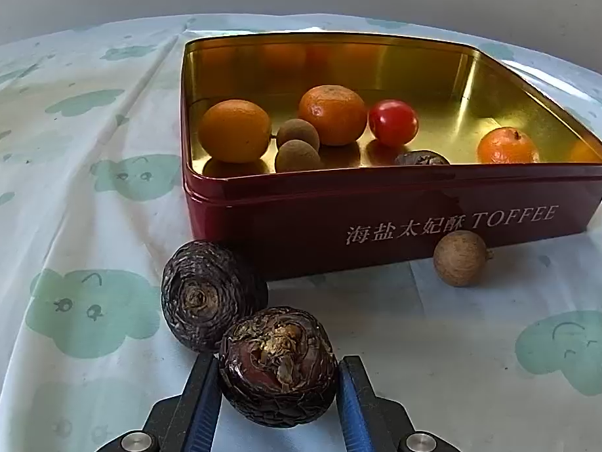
### If this photo were mirrored horizontally, would the small brown fruit @ (458, 258) appear to the left or right of the wrinkly dark fruit @ (276, 356)?
Options: right | left
left

### In the image, which direction should the wrinkly dark fruit @ (276, 356) be nudged to increase its distance from the small brown fruit @ (458, 258), right or left?
Options: right | left
left

